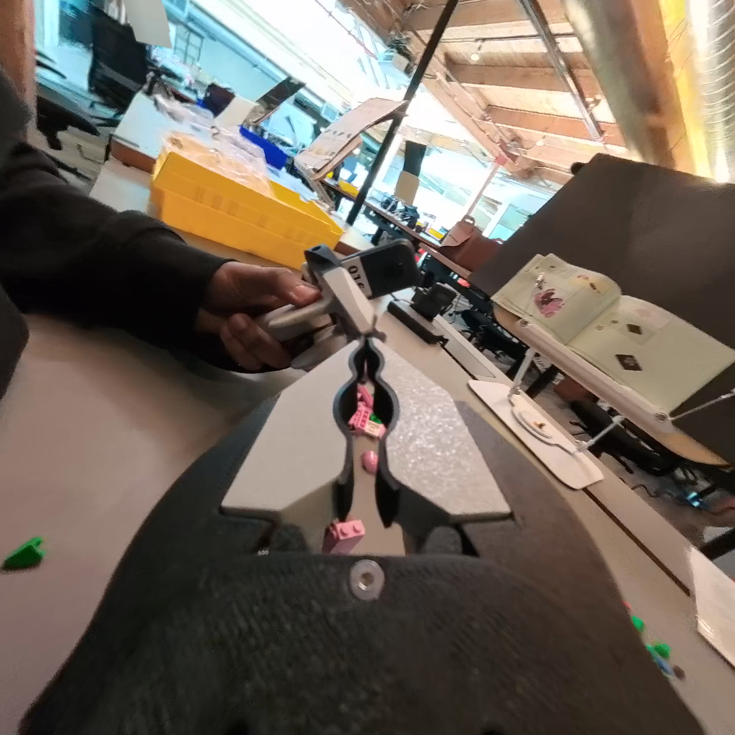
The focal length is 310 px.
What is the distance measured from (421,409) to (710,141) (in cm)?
465.7

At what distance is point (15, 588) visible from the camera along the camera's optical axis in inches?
4.80

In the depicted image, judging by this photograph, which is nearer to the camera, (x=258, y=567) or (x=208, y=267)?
(x=258, y=567)

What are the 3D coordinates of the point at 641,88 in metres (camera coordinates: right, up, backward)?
(2.458, 2.499, -2.763)

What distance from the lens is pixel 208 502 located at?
0.065 meters

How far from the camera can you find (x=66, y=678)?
1.70 inches

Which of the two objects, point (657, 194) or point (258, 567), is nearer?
point (258, 567)

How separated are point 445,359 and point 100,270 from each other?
511 mm

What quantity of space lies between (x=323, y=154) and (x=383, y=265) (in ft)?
3.940

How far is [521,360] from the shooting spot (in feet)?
6.893

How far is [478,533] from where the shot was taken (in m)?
0.060

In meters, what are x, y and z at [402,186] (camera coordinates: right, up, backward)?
(0.319, 1.628, -2.775)

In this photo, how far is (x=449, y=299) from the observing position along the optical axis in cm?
76.6

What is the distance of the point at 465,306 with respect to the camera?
3.062 m

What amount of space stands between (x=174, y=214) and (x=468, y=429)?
21.39 inches

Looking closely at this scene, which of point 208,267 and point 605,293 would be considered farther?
point 605,293

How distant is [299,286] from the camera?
0.205 m
